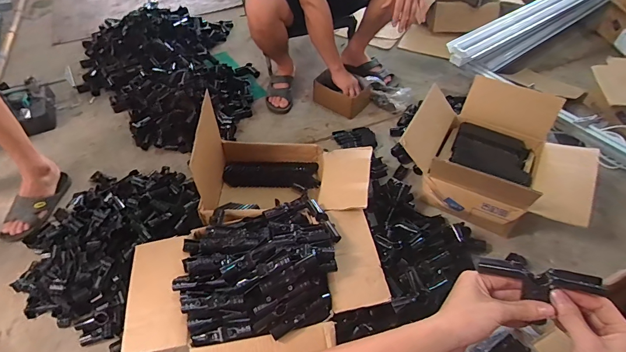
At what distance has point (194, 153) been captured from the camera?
832mm

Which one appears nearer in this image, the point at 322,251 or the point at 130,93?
the point at 322,251

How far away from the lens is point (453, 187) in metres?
1.009

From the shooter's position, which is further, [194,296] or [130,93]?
[130,93]

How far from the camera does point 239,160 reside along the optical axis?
3.857ft

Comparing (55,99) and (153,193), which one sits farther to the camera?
(55,99)

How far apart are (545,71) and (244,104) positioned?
4.415ft

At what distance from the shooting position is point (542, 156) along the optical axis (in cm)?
110.0

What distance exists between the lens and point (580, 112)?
1.494 m

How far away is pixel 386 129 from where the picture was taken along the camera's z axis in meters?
1.332

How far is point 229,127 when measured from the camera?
127.3 centimetres

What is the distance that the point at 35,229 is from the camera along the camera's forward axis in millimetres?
1043

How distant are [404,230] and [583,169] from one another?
0.632m

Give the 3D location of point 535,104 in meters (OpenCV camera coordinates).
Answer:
(0.732, -0.237, 1.180)

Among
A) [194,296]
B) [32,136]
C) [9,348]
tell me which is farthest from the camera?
[32,136]

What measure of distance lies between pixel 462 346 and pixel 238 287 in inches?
19.09

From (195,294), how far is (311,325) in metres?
0.256

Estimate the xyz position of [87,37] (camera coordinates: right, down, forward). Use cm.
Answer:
(-109.0, -67.0, 173.5)

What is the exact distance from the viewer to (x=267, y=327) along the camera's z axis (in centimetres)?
74.4

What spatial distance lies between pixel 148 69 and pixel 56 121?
396 mm

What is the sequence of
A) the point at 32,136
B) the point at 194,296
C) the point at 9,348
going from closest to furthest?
the point at 194,296, the point at 9,348, the point at 32,136

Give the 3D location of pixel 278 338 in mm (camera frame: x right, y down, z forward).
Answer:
(-72, 340, 747)

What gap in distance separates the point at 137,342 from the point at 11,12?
1908mm
